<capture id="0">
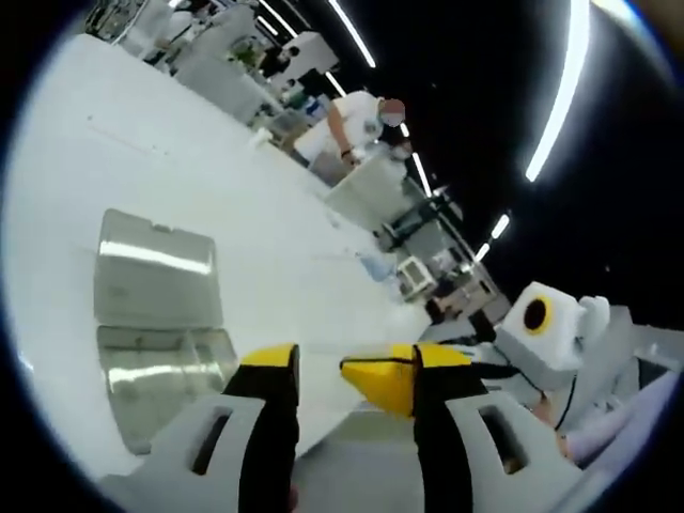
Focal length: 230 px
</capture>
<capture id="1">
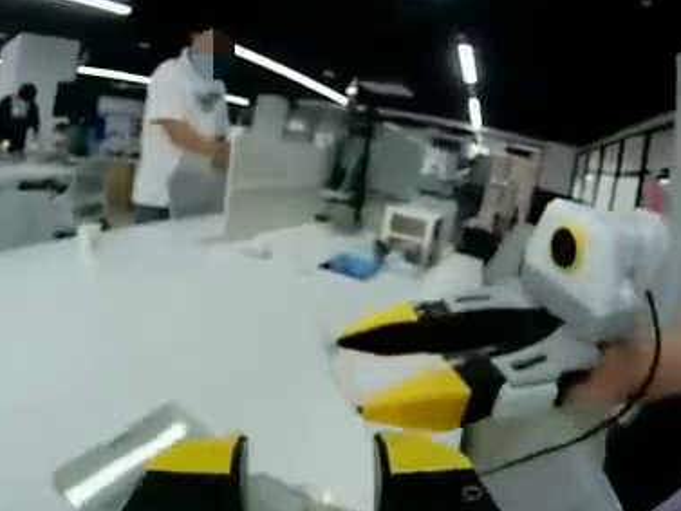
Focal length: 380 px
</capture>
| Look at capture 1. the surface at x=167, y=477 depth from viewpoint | 3.0 inches |
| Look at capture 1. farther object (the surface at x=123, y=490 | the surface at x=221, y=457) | the surface at x=123, y=490 |
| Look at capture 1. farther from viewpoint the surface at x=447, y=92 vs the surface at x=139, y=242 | the surface at x=447, y=92 |
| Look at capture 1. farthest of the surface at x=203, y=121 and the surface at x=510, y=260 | the surface at x=203, y=121 |
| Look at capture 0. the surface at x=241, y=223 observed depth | 18.5 inches |
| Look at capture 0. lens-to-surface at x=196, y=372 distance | 7.5 inches |
